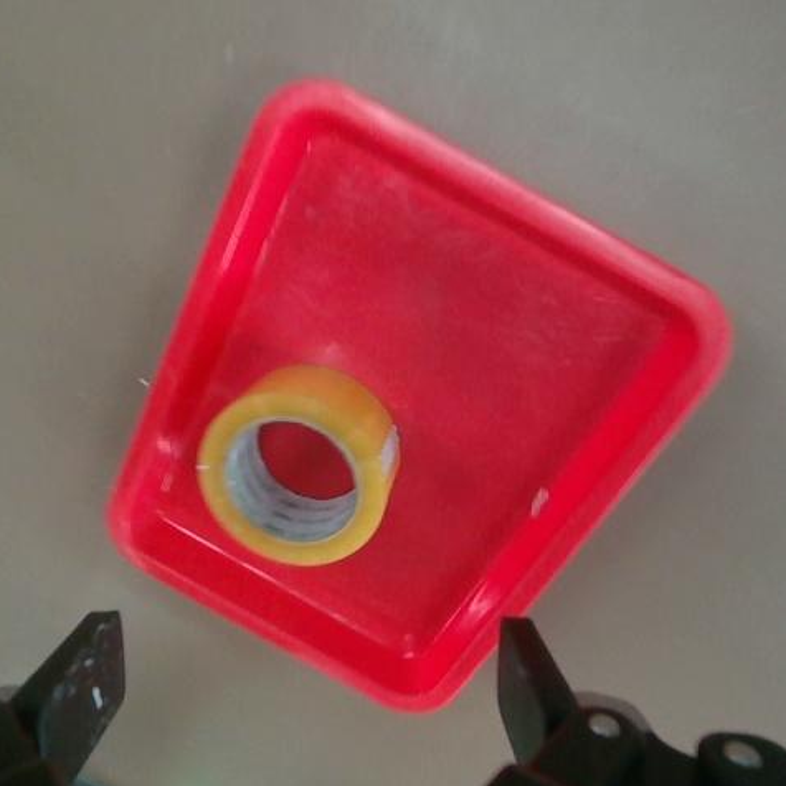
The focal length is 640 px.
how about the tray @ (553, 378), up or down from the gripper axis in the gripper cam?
up
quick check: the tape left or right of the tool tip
left
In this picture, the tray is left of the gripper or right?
right
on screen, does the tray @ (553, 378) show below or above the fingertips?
above
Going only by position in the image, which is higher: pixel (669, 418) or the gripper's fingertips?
pixel (669, 418)
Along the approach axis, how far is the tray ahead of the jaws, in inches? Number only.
8.0
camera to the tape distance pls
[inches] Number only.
15.0
